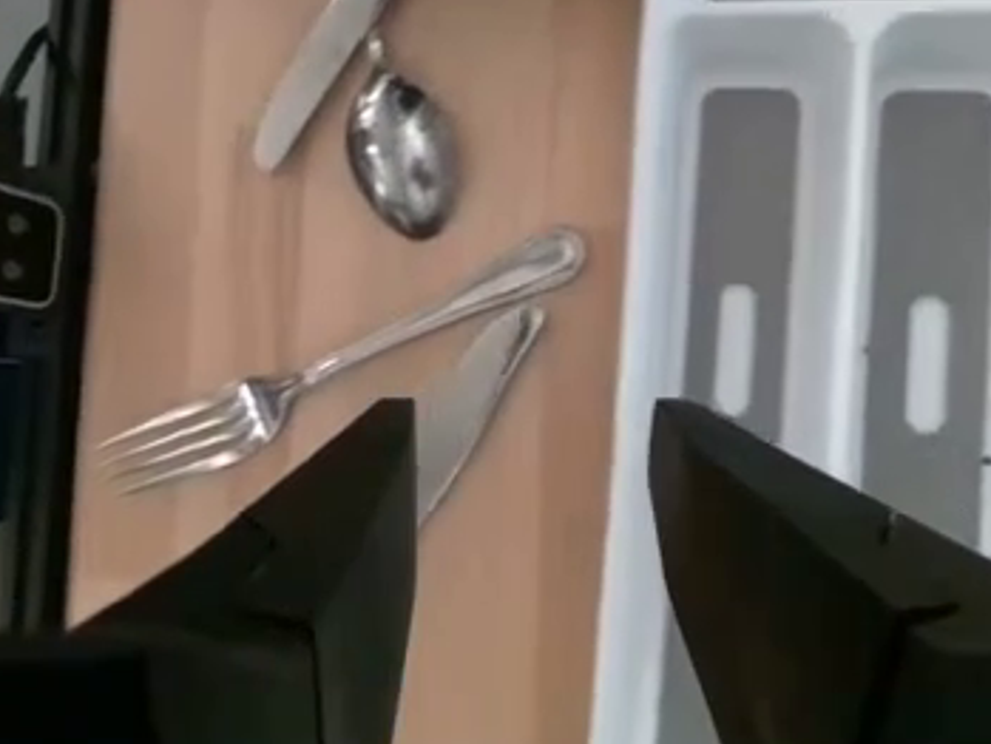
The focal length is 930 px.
<question>Determine if the end effector, advanced 9 cm along its pointing direction, would still be short of the fork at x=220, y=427.
a) No
b) Yes</question>
<answer>b)</answer>
<question>Determine if the end effector, advanced 10 cm along its pointing direction, would still be short of the spoon.
a) No
b) Yes</question>
<answer>b)</answer>
<question>Determine if the end effector, advanced 10 cm along its pointing direction, would still be short of the knife at x=455, y=410.
a) Yes
b) No</question>
<answer>a)</answer>
<question>Determine if the end effector, advanced 9.7 cm along its pointing direction, would still be short of the handle at x=543, y=265.
a) Yes
b) No</question>
<answer>a)</answer>
<question>Give the lateral move that would center the gripper on the handle at x=543, y=265.
a) 2.2 cm right
b) 2.2 cm left</question>
<answer>a)</answer>
<question>Which direction and how far sideways to align the fingertips with the spoon?
a) 3.0 cm right
b) 3.0 cm left</question>
<answer>b)</answer>
